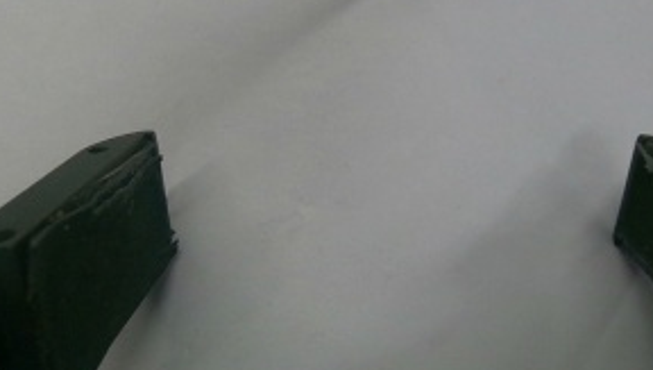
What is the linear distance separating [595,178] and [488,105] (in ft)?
0.09

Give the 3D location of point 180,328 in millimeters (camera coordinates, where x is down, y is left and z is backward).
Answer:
(26, 27, -94)

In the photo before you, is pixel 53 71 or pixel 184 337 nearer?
pixel 184 337

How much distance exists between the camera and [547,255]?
0.10 meters

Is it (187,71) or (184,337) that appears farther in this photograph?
(187,71)

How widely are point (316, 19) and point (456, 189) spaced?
0.05 meters

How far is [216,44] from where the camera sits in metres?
0.12

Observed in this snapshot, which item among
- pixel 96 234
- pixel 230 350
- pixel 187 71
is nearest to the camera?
pixel 96 234

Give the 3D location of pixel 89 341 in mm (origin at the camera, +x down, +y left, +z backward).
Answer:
(22, 33, -71)

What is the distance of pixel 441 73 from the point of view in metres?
0.11

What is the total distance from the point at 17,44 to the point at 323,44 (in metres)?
0.07

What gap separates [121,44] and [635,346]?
12.7 centimetres

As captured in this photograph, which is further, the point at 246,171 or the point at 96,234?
the point at 246,171

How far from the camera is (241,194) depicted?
0.10m

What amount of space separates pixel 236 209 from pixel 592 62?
0.09m

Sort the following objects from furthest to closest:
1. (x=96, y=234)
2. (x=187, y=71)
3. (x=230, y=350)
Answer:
(x=187, y=71) > (x=230, y=350) > (x=96, y=234)

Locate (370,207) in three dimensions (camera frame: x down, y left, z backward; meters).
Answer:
(0.005, -0.009, -0.101)

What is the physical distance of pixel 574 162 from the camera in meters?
0.10

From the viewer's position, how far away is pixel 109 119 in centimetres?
11.1

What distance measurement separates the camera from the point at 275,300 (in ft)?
0.31

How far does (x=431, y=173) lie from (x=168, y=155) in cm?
5.6

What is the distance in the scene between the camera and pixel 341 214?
0.10 meters

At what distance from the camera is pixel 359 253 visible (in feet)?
0.32
